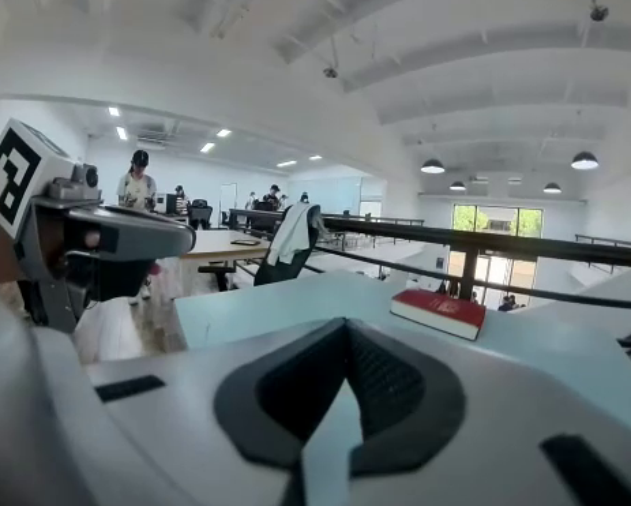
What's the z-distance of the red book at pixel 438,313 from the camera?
0.53 meters.
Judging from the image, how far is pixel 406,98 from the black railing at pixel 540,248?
4.49 meters.
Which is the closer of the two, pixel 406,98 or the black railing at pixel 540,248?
The black railing at pixel 540,248.
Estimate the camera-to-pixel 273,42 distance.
2.27 meters.
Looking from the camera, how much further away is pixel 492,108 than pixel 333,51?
0.44 meters.
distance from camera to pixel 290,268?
1.26 meters.
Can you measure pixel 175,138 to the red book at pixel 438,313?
6.69 meters.
